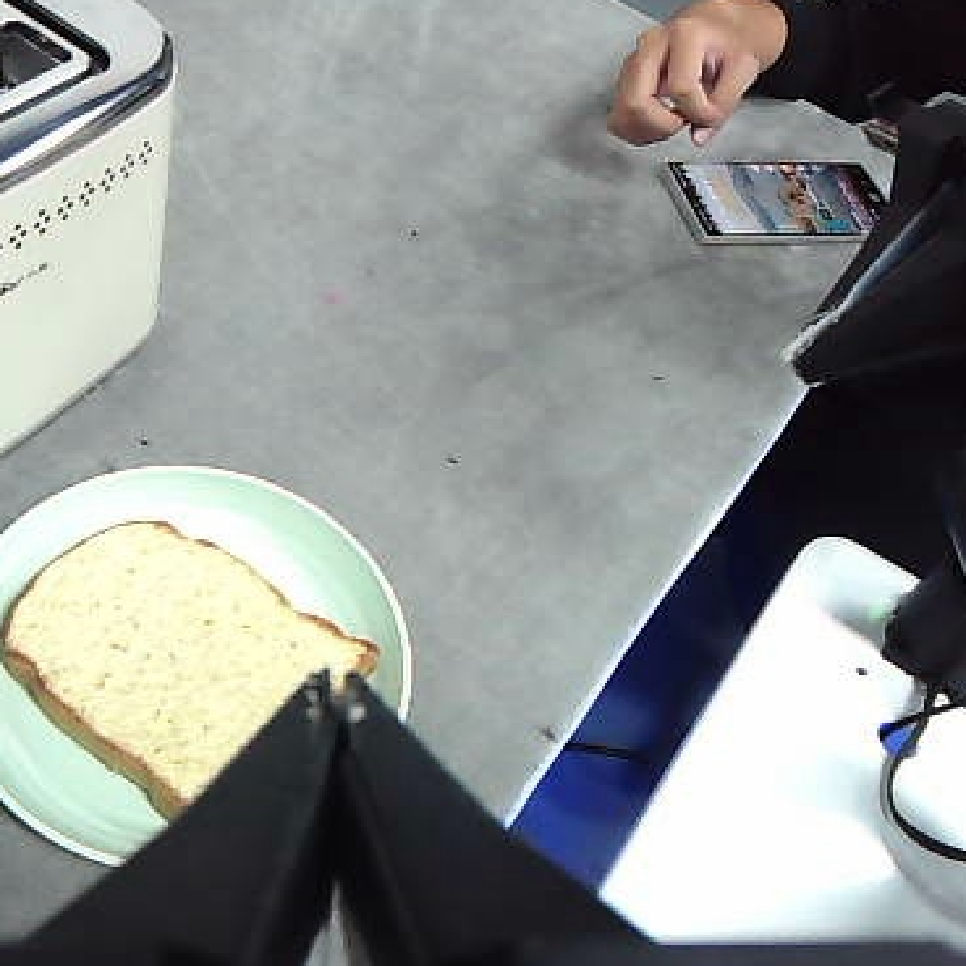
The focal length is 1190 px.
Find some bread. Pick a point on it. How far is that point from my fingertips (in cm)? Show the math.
Where the fingertips would meet: pixel (332, 712), depth ~ 13.3 cm
Bread: pixel (147, 640), depth ~ 52.1 cm
Ahead = object depth - fingertip depth = 52.1 - 13.3 = 38.8 cm
Right of the fingertips ~ -8.1 cm
Down from the fingertips ~ 4.7 cm
Distance = sqrt(ahead**2 + right**2 + down**2) = sqrt(38.8**2 + (-8.1)**2 + 4.7**2) = 39.9 cm
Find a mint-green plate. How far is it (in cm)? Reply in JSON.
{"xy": [56, 786], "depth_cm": 48.6}
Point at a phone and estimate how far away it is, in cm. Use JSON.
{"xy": [736, 202], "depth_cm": 82.6}
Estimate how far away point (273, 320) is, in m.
0.684
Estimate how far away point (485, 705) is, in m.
0.550
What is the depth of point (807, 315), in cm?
76.8
